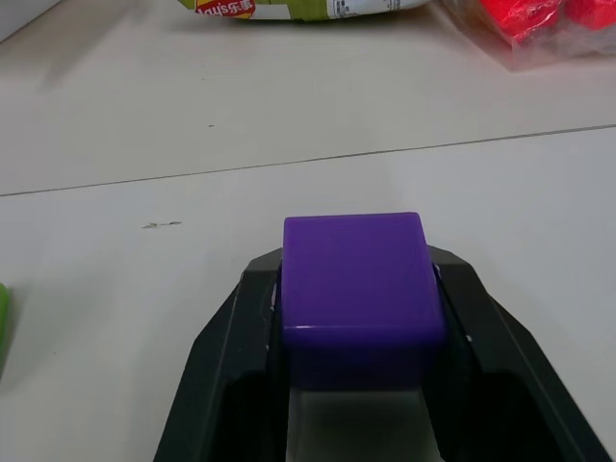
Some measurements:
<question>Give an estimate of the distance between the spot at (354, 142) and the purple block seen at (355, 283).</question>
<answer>roughly 100 mm</answer>
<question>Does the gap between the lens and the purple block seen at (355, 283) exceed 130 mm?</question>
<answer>no</answer>
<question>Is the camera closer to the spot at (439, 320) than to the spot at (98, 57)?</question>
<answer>yes</answer>
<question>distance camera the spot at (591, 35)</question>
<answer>roughly 188 mm</answer>
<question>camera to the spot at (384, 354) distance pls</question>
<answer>roughly 65 mm</answer>
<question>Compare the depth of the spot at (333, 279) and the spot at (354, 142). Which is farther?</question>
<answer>the spot at (354, 142)</answer>
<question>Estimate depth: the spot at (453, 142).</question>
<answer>roughly 156 mm</answer>
